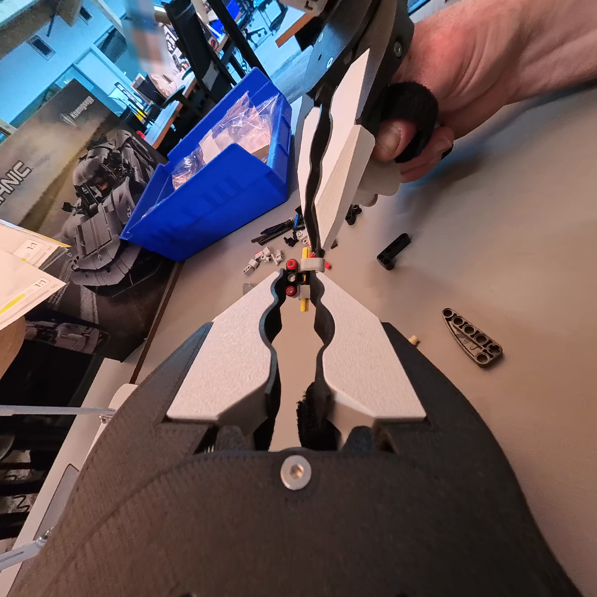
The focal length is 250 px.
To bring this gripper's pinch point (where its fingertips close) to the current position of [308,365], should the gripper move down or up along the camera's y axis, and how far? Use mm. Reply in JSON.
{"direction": "down", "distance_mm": 74}

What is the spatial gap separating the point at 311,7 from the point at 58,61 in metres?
7.690

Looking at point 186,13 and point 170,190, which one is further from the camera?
point 186,13

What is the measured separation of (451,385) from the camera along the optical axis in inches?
2.79

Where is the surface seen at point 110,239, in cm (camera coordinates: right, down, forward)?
(-30.9, -9.7, 41.2)

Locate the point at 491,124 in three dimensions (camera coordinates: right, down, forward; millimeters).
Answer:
(167, -151, 217)

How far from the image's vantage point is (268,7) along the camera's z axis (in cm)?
412.4

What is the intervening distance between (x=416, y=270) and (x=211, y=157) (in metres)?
0.432

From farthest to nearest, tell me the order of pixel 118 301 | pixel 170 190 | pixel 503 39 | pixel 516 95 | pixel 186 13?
1. pixel 186 13
2. pixel 170 190
3. pixel 118 301
4. pixel 516 95
5. pixel 503 39

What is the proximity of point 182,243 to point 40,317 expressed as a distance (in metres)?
0.212

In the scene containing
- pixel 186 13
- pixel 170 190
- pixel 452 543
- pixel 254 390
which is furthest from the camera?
pixel 186 13

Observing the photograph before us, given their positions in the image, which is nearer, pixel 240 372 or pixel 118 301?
pixel 240 372

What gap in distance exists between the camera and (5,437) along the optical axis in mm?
815

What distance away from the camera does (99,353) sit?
16.04 inches

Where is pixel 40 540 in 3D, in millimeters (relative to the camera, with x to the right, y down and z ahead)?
(-290, 273, 282)

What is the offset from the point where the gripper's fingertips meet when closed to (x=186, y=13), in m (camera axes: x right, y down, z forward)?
(-0.724, -1.819, 1.462)

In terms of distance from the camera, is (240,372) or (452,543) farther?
(240,372)

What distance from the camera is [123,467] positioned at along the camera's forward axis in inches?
2.10

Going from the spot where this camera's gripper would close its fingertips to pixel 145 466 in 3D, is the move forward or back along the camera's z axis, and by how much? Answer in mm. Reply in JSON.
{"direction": "back", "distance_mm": 98}

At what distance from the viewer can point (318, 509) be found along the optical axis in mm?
44

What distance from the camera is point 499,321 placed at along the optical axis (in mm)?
152

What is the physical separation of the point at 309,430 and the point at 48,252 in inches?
11.84

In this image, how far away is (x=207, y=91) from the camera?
5.981ft

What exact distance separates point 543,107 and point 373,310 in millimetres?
206

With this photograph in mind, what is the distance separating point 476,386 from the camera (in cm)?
14.5

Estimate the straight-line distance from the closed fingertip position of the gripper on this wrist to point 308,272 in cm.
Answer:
0.6

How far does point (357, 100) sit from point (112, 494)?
17.3 centimetres
